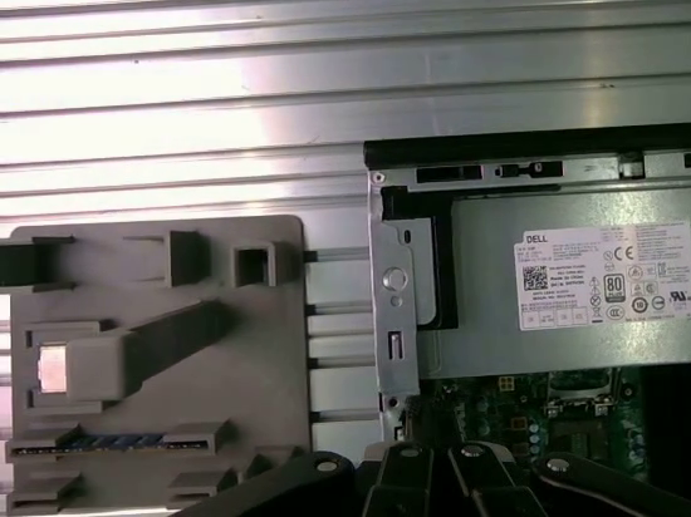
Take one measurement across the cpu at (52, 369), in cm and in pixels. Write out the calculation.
Real size ≈ 3.5 cm
Endpoints: (52, 344), (52, 393)
Apparent size = 393 − 344 = 49 px
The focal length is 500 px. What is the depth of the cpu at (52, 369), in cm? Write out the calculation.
Depth = focal length × real size / apparent size = 500 × 3.5 / 49 = 35.7 cm
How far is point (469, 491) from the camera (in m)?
0.095
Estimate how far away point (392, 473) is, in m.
0.098
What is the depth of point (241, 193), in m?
0.377
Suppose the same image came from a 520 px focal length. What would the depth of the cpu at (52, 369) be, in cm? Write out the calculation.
Depth = focal length × real size / apparent size = 520 × 3.5 / 49 = 37.1 cm
